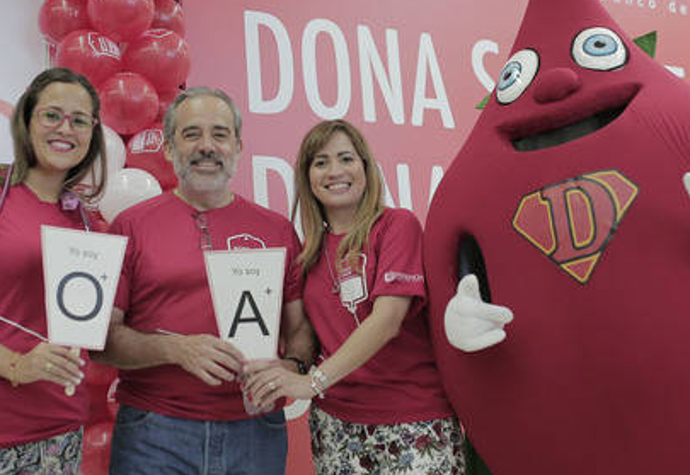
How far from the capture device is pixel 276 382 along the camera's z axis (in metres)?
1.41

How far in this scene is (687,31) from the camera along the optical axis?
12.3 feet

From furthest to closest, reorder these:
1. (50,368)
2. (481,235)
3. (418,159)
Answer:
(418,159) > (481,235) > (50,368)

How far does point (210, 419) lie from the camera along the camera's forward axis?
1503 millimetres

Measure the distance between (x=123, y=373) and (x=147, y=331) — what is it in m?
0.13

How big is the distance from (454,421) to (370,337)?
10.4 inches

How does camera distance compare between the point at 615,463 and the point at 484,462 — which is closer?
the point at 615,463

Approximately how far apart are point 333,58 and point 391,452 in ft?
5.86

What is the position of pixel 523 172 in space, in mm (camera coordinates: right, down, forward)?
(321, -116, 1423)

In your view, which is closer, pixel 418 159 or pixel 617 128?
pixel 617 128

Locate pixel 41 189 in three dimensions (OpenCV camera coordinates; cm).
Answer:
(-58, -9, 146)

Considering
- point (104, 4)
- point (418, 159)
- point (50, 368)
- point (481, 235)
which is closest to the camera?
point (50, 368)

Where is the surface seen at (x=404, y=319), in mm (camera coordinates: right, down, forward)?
(120, 165, 1583)

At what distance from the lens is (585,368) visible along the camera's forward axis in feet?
4.34

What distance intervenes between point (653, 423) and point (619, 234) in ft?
1.02

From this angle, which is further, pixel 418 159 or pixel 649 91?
pixel 418 159

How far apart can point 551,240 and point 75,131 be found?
35.3 inches

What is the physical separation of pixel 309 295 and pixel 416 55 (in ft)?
5.68

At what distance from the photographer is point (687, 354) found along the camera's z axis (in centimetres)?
127

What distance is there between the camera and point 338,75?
9.56ft

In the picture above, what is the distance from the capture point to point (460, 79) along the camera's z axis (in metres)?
3.16

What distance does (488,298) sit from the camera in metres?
1.49

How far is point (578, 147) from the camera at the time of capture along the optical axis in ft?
4.52
